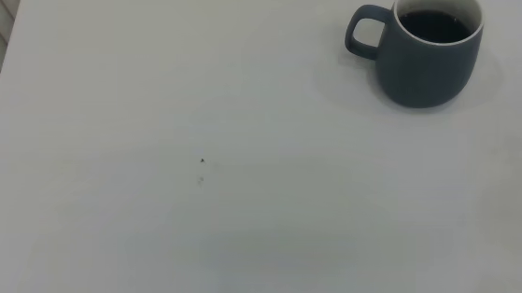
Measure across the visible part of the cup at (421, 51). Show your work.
Physical size ≈ 12.6 cm
Endpoints: (349, 51), (477, 51)
Size in the image = 477 - 349 = 128 px
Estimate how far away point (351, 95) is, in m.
0.580
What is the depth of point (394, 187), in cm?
53.1
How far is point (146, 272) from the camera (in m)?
0.495
